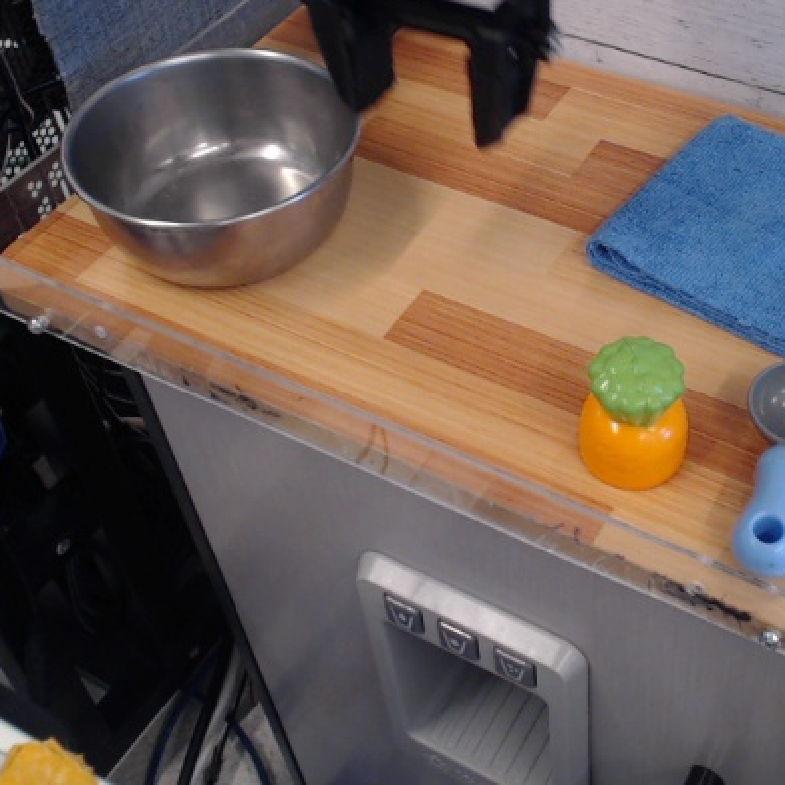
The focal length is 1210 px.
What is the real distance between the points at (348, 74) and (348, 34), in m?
0.015
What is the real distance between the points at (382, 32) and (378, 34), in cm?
0.3
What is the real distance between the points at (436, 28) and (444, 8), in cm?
0.8
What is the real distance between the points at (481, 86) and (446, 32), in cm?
2.4
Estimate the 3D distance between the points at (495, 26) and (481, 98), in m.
0.028
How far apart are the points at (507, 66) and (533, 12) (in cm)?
2.0
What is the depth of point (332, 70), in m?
0.445
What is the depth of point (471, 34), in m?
0.405
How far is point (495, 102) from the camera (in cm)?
41.9
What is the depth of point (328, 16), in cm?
42.8
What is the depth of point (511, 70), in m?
0.410
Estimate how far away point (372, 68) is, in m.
0.456
